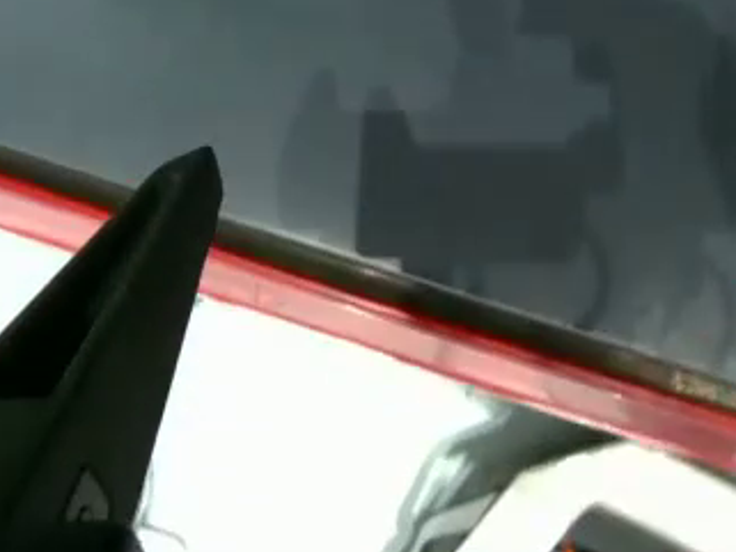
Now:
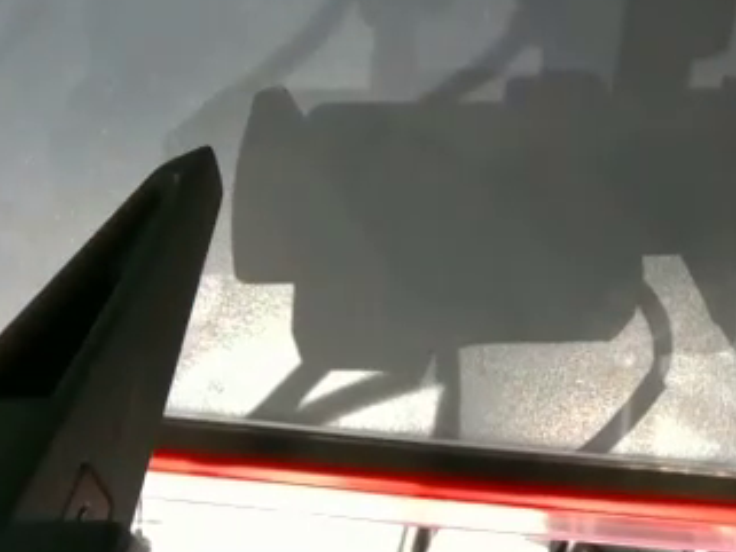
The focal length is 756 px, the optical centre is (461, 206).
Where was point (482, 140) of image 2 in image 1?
[675, 130]
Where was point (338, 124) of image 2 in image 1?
[579, 98]
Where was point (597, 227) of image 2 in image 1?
out of view
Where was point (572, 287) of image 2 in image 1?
[719, 246]
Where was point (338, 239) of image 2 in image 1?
[563, 176]
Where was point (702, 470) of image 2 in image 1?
out of view
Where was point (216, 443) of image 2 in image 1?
[443, 304]
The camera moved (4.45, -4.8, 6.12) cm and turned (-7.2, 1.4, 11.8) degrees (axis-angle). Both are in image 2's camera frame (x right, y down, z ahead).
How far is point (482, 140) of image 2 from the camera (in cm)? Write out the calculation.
Same point in image 1: (675, 130)
Lens distortion: small
Corrected for the turn = (675, 130) rotated by (7.2, -1.4, -11.8) degrees = (630, -8)
Disparity in x = 630 − 482 = 148 px
Pixels from centre = 630 − 461 = 169 px
Depth = (focal length × move right − pixels from centre × move ahead) ÷ disparity = (756 × 4.45 − 169 × 6.12) ÷ 148 = (3364.2 − 1034.28) ÷ 148 = 2329.92 ÷ 148 = 15.7 cm
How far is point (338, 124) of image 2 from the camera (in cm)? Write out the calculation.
Same point in image 1: (579, 98)
Lens distortion: small
Corrected for the turn = (579, 98) rotated by (7.2, -1.4, -11.8) degrees = (528, -21)
Disparity in x = 528 − 338 = 190 px
Pixels from centre = 528 − 461 = 67 px
Depth = (focal length × move right − pixels from centre × move ahead) ÷ disparity = (756 × 4.45 − 67 × 6.12) ÷ 190 = (3364.2 − 410.04) ÷ 190 = 2954.16 ÷ 190 = 15.5 cm
